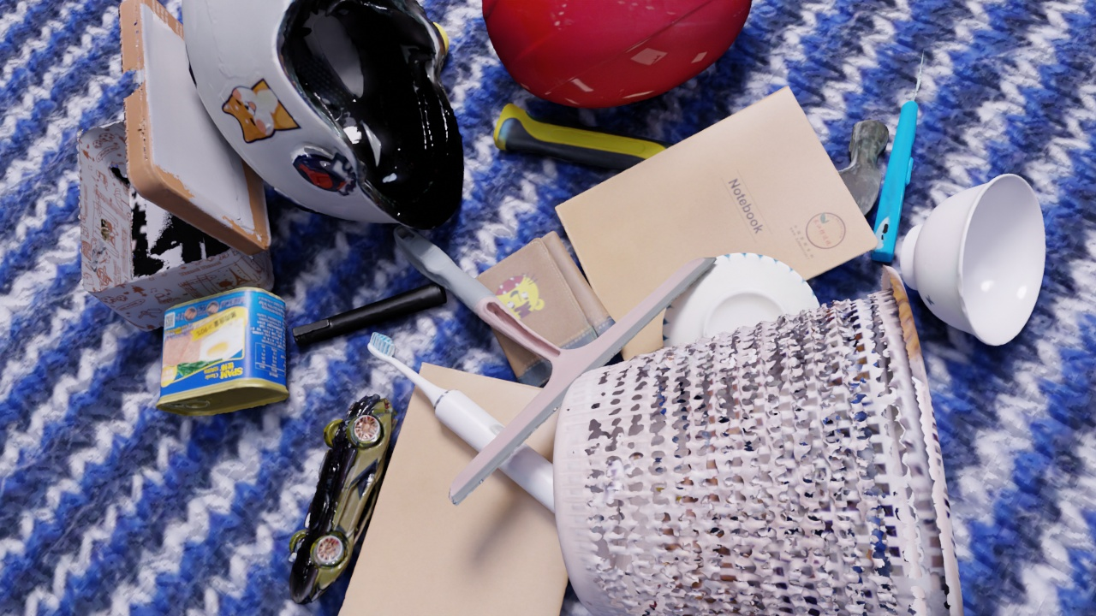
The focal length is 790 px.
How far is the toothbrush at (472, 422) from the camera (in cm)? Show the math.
Opposite edges: (369, 340), (553, 490)
Physical span across the view ≈ 17.1 cm
Span in the image = √((553 − 369)² + (490 − 340)²) = 237 px
Distance from the camera = focal length × physical span / span in the image = 790 × 17.1 / 237 = 57.0 cm
